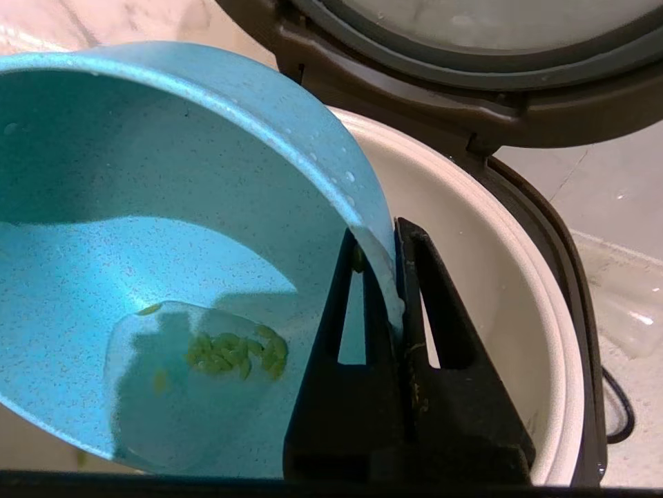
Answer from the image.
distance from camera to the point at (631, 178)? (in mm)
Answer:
370 millimetres or so.
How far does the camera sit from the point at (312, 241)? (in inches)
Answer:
Estimated at 5.7 inches.
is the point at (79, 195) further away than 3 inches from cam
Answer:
yes
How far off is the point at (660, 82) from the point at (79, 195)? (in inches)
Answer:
Approximately 8.8 inches.
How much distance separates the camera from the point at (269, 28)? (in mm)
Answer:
It's 251 millimetres away.
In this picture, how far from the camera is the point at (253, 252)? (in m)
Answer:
It's 0.151 metres away.
